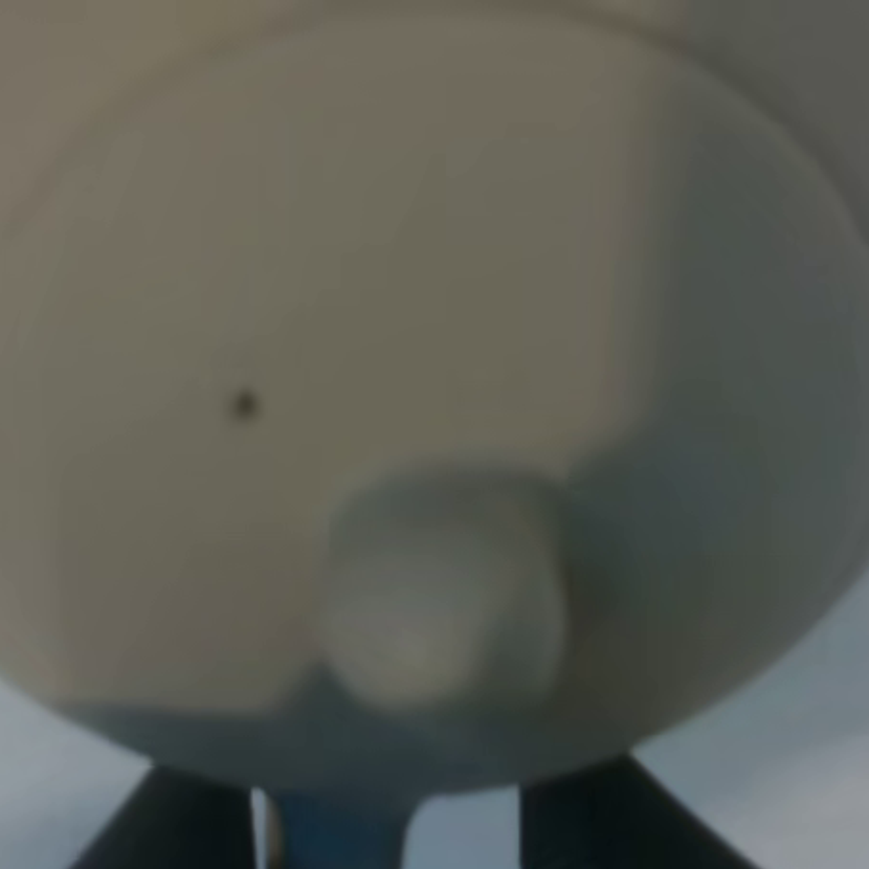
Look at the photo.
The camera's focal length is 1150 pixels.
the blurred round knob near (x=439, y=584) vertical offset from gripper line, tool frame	4 cm up
